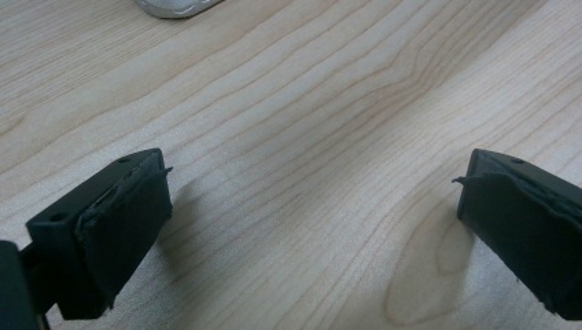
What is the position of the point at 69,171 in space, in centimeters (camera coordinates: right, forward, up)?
(-8.0, 10.6, -0.2)

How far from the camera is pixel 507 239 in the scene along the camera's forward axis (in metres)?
0.071

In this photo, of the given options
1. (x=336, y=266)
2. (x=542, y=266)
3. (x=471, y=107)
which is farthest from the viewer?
(x=471, y=107)

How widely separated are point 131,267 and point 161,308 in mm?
29

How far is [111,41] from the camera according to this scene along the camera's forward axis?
0.417ft

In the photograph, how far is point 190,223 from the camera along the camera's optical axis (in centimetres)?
10.0

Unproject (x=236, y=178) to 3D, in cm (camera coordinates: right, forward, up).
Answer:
(-1.9, 10.6, -0.5)

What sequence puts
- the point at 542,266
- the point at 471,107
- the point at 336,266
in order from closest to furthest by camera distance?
1. the point at 542,266
2. the point at 336,266
3. the point at 471,107

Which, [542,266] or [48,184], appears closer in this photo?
[542,266]

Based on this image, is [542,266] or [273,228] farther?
[273,228]

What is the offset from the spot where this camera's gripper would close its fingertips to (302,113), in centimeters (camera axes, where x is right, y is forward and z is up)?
(-0.5, 0.4, 2.2)

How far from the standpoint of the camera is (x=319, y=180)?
0.106 m

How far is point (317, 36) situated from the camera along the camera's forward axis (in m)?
0.129

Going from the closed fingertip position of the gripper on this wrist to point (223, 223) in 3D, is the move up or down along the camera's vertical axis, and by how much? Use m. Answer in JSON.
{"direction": "down", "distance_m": 0.018}

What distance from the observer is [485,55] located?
12.5 centimetres

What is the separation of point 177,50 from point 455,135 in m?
0.117

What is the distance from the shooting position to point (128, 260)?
0.068m

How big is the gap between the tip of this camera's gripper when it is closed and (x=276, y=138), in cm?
1.9

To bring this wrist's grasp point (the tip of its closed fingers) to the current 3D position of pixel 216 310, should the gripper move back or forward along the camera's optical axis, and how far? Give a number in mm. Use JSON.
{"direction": "back", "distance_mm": 21}

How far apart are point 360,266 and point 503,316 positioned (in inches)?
1.78

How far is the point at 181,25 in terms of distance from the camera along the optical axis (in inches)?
5.15

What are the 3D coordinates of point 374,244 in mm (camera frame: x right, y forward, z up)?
(27, 98, -26)

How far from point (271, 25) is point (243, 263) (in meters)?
0.100

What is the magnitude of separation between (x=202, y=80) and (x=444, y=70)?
0.099m

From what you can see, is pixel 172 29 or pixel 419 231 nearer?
pixel 419 231

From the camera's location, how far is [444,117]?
115 mm
